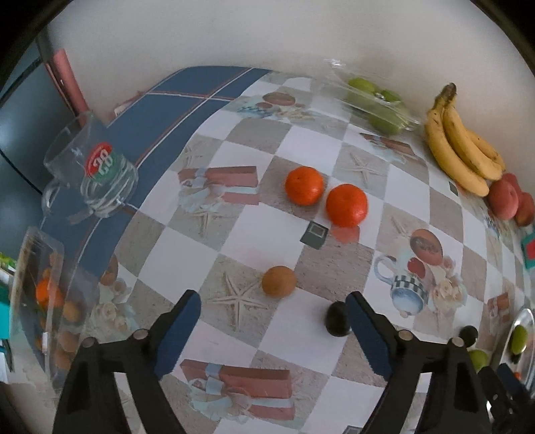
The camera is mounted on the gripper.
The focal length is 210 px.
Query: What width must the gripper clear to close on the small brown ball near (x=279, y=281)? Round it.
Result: about 0.03 m
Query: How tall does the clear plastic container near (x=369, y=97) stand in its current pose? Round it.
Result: about 0.05 m
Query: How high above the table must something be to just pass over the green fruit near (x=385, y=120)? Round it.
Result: about 0.05 m
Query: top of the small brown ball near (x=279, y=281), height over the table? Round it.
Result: about 0.02 m
